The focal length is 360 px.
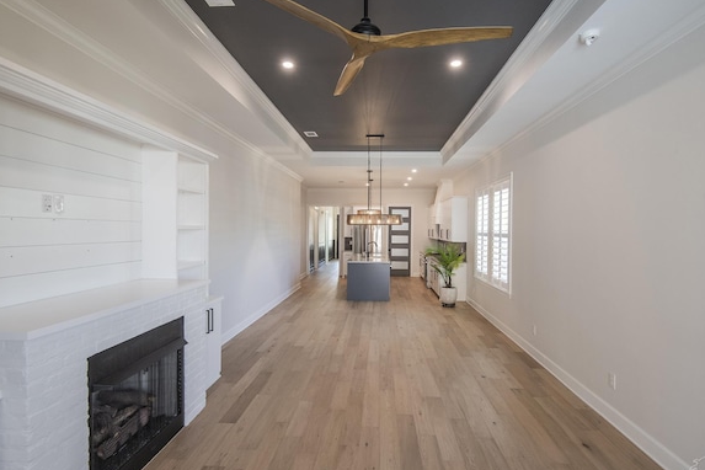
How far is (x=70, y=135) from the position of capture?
232 centimetres

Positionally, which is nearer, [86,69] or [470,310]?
[86,69]

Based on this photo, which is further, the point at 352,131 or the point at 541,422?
the point at 352,131

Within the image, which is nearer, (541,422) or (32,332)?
(32,332)

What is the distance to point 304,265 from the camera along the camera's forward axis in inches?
411

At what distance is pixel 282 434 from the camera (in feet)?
8.53

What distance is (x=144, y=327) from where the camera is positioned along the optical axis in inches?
90.6

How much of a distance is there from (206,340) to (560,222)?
11.8 feet

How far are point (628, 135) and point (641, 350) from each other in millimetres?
1518

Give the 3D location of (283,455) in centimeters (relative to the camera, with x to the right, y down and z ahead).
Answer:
(-45, 146, 237)

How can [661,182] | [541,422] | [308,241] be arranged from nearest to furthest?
1. [661,182]
2. [541,422]
3. [308,241]

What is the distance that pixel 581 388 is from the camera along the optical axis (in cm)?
306

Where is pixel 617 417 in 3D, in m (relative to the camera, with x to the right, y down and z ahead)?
(1.98, 1.37, 2.59)

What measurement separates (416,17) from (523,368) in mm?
3512

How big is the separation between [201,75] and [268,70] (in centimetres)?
73

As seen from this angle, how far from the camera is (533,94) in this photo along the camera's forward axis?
3.16 meters

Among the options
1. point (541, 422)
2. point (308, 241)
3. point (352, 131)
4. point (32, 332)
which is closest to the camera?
point (32, 332)

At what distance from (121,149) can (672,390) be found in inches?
160

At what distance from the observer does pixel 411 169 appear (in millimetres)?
7268

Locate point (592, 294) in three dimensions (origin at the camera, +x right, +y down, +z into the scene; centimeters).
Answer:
(205, 51, 296)

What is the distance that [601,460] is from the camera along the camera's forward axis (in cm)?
223

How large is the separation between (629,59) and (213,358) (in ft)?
13.8

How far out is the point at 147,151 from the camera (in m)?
2.91
